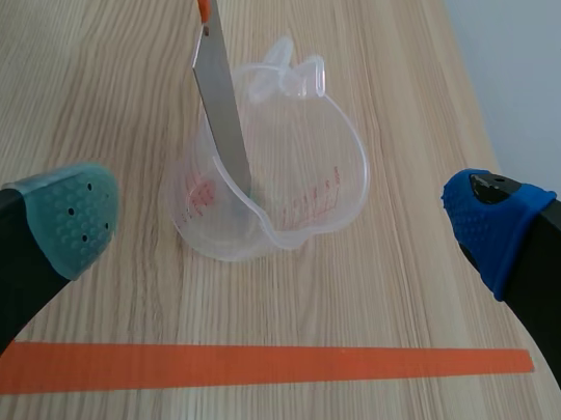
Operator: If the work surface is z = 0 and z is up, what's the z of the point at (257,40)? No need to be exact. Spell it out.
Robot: zero centimetres
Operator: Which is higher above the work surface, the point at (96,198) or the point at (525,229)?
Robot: the point at (525,229)
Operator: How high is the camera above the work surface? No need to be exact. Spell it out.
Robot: twenty-three centimetres
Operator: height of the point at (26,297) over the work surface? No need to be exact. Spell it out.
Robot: thirteen centimetres
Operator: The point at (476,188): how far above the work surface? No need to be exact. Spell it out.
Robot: eighteen centimetres
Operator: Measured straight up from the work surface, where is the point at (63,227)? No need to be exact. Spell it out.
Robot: thirteen centimetres
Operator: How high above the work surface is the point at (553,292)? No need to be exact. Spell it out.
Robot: nineteen centimetres
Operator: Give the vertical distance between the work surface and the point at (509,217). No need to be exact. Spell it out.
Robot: eighteen centimetres
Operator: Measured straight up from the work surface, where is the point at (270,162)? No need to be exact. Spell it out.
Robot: zero centimetres
